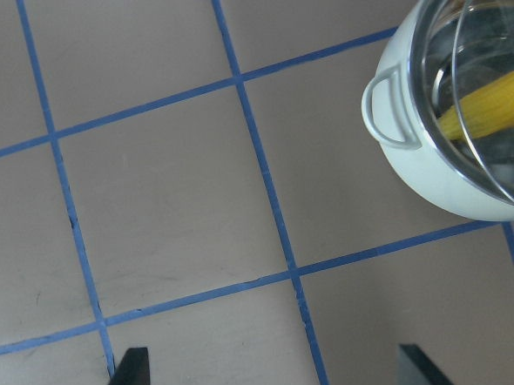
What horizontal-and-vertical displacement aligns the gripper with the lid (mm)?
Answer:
Right by 191mm; up by 110mm.
